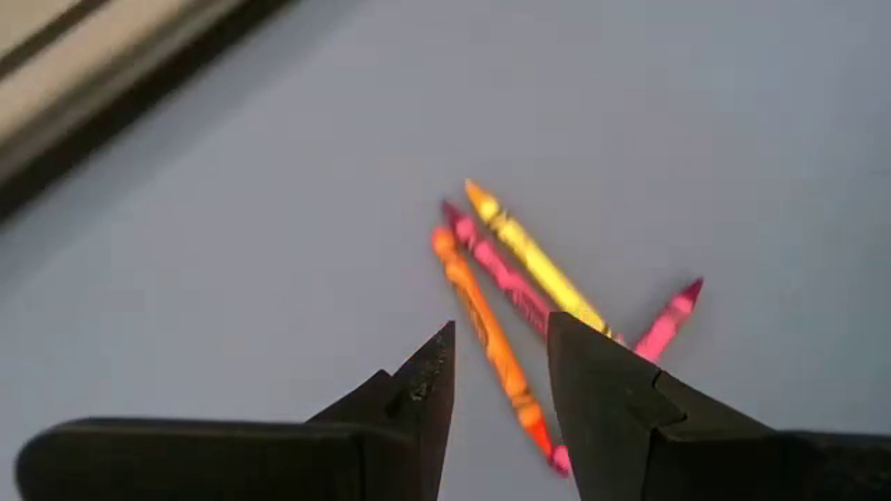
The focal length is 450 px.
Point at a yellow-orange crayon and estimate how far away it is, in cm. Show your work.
Position in the image: (499, 354)
Opposite edges: (434, 230), (563, 475)
Span in pixels = sqrt((563 - 434)^2 + (475 - 230)^2) = 277 px
Physical span: about 10.1 cm
Depth = focal length * physical span / span in pixels = 450 * 10.1 / 277 = 16.4 cm
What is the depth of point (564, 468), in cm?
15.7
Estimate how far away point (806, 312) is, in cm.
17.3
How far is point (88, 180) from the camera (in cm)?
19.8
